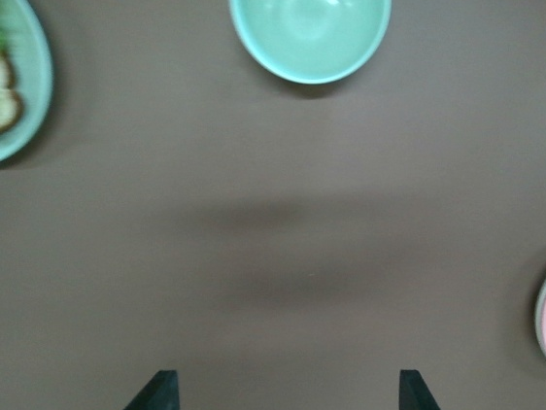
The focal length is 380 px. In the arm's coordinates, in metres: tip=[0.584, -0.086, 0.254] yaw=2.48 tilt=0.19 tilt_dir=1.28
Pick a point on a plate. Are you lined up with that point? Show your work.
Plate: at (307, 40)
Spot straight below the gripper: (287, 231)
Gap right in the image ≈ 0.027 m
Gap up in the image ≈ 0.192 m
Image right, in the arm's axes = (cos(yaw), sin(yaw)) = (cos(2.48), sin(2.48)) = (-0.789, 0.614)
Image up, in the arm's axes = (-sin(yaw), cos(yaw)) = (-0.614, -0.789)
Move = gap right × image right + gap up × image up = 0.027 × (-0.789, 0.614) + 0.192 × (-0.614, -0.789) = (-0.139, -0.135) m
Goal = tip + move = (0.584, -0.086) + (-0.139, -0.135) = (0.445, -0.221) m
Length of the move = √((-0.139)² + (-0.135)²) = 0.194 m
Lined up (within 0.02 m)? 0.194 ≥ 0.02, so no
